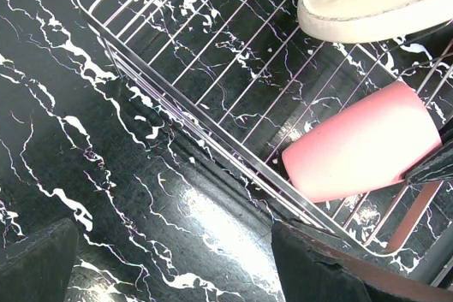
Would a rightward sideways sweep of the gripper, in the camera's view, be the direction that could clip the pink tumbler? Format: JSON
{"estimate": "yes"}
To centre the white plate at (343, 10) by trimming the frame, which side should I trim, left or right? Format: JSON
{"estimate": "left"}
